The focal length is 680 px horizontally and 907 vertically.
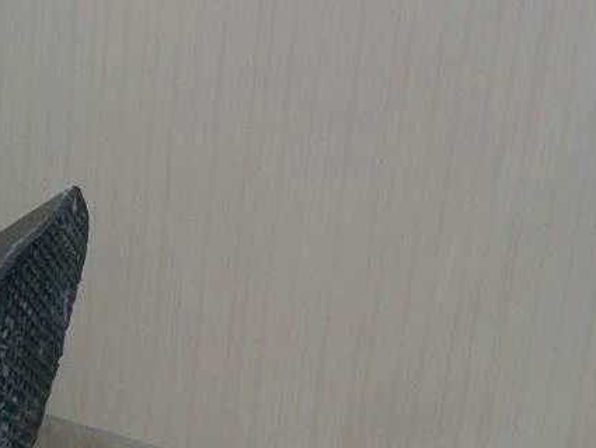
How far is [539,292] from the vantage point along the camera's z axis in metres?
0.888

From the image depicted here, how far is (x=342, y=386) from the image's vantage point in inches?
37.66

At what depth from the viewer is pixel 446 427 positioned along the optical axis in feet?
3.087

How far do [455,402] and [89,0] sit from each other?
64.7 cm

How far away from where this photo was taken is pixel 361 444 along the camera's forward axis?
3.175 feet

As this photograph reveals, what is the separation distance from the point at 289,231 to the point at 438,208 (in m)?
0.201

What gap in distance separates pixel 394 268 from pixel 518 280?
0.530 feet

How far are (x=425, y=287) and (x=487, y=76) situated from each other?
0.223m

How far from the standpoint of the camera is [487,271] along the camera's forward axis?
89.5cm

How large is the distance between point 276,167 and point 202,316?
19.6 cm

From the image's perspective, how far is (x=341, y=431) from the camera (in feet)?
3.180

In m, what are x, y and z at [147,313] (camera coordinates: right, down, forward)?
(-0.216, 0.097, 0.988)

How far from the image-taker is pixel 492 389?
3.019 feet

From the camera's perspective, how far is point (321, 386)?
96.2 cm

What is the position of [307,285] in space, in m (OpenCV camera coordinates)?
(0.013, 0.064, 0.940)

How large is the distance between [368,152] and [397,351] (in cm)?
21.0

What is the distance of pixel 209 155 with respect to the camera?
933mm

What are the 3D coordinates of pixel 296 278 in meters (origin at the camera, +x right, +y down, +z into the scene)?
(-0.002, 0.057, 0.941)
